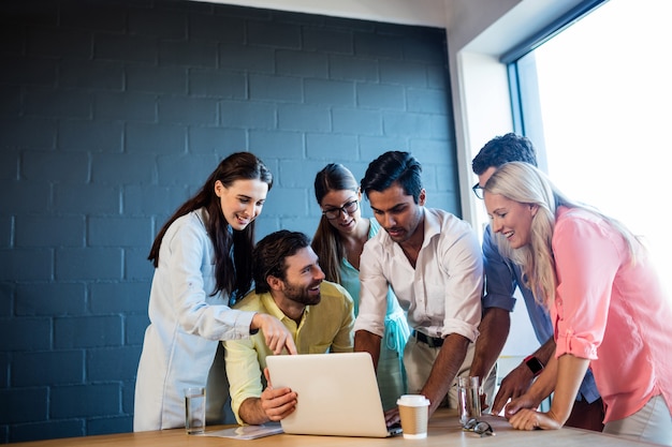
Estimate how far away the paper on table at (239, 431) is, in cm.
171.2
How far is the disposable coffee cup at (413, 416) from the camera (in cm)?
151.6
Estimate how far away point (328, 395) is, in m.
1.572
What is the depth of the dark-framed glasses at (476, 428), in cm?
155.7
